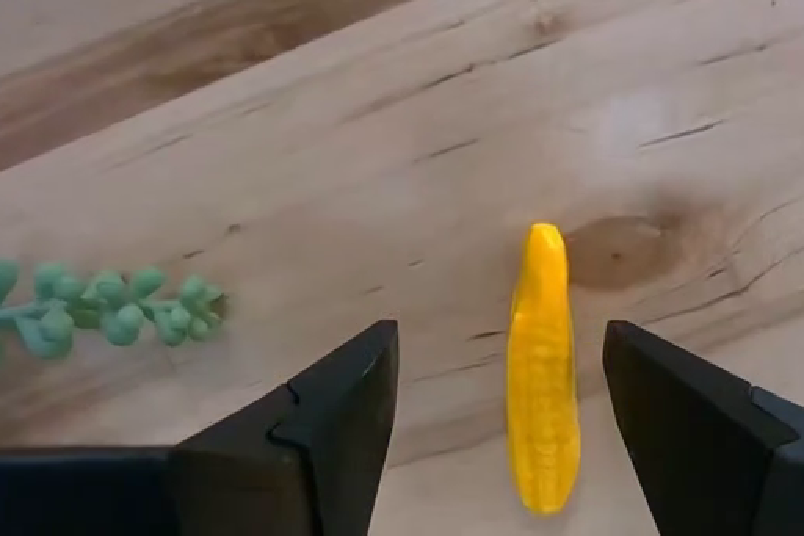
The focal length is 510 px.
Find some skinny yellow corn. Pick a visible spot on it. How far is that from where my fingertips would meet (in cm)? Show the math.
Where the fingertips would meet: pixel (513, 346), depth ≈ 11.0 cm
Skinny yellow corn: pixel (544, 431), depth ≈ 11.2 cm
Ahead = object depth - fingertip depth = 11.2 - 11.0 = 0.2 cm
Right of the fingertips ≈ 0.7 cm
Down from the fingertips ≈ 1.9 cm
Total distance = sqrt(ahead^2 + right^2 + down^2) = sqrt(0.2^2 + 0.7^2 + 1.9^2) = 2.0 cm
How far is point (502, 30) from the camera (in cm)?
10.6
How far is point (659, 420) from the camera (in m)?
0.083
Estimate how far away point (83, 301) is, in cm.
10.8
